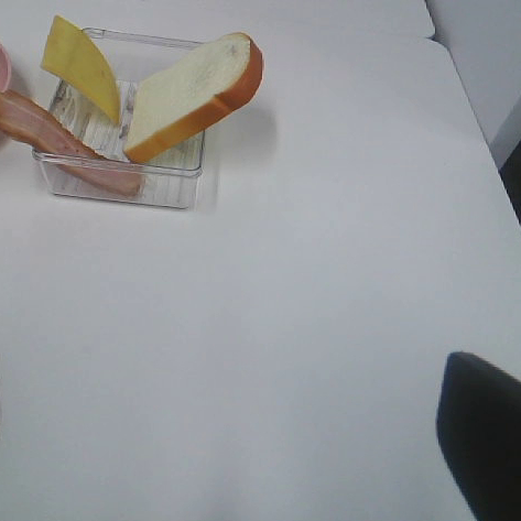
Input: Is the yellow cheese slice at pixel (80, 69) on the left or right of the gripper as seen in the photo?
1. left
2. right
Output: 1
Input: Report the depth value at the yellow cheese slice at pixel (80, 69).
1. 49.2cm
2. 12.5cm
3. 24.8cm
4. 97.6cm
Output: 1
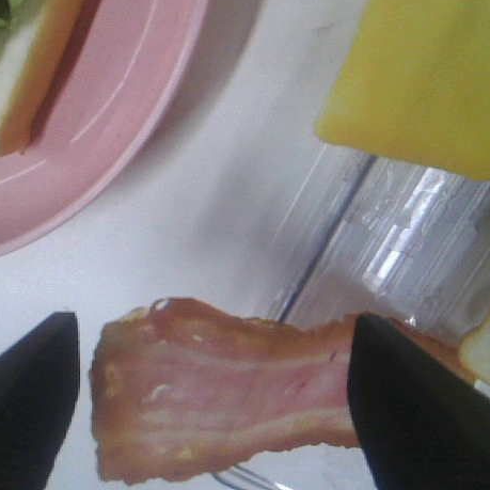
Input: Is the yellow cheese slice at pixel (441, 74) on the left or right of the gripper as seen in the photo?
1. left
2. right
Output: 2
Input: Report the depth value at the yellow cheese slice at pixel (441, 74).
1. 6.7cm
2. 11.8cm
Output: 2
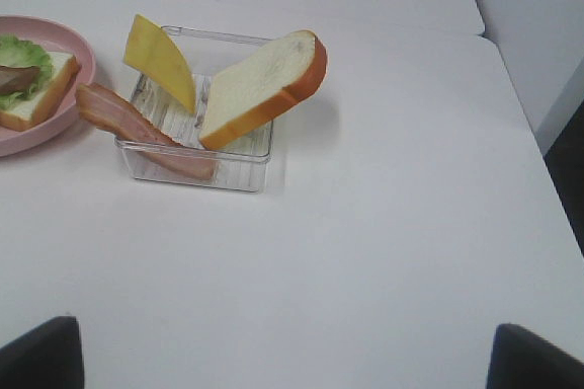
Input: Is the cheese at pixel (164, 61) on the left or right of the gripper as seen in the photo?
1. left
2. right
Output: 1
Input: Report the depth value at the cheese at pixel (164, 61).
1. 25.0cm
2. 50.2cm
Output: 2
